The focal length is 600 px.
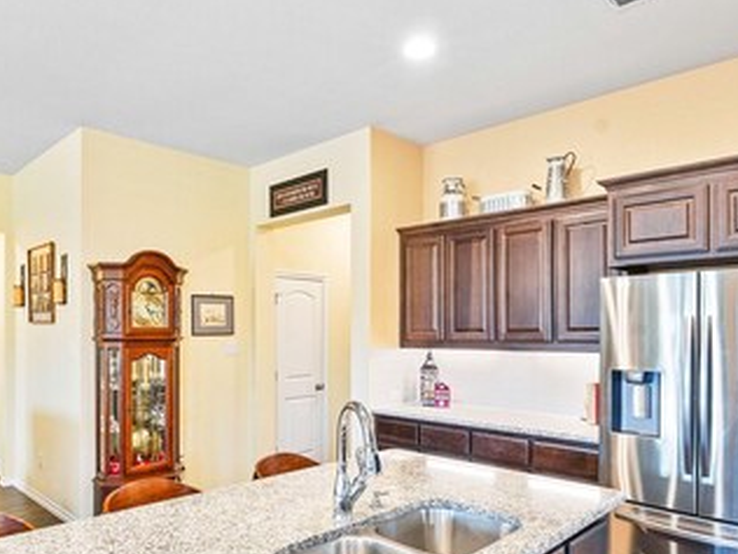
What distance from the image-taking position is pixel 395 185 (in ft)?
14.9

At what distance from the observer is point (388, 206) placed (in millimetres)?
4444

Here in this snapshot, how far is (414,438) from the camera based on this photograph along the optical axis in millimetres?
3855

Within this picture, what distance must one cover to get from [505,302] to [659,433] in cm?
132

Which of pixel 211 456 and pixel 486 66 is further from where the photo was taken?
pixel 211 456

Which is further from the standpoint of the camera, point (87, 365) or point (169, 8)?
point (87, 365)

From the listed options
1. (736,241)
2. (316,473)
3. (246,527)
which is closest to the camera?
(246,527)

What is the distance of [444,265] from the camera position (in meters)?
4.17

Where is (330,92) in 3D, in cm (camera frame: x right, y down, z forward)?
(-24, -109, 375)

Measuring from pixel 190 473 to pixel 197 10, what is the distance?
341 centimetres

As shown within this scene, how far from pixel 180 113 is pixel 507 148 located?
223 cm

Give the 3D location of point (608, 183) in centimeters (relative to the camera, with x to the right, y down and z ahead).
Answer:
(123, -46, 316)

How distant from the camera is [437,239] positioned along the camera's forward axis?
424cm

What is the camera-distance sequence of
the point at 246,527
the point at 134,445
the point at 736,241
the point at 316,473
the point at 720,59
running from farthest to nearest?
the point at 134,445, the point at 720,59, the point at 736,241, the point at 316,473, the point at 246,527

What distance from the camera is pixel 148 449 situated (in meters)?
4.24

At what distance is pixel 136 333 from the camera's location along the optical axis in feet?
13.8

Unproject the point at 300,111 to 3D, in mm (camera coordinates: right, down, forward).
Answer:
(-461, -1059, 4038)

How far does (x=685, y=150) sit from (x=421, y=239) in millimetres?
1707

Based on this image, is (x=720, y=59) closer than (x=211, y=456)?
Yes

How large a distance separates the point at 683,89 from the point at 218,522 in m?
3.38

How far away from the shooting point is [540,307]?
3635mm

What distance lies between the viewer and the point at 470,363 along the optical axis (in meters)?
4.29

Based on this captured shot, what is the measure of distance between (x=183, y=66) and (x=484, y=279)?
2188 millimetres
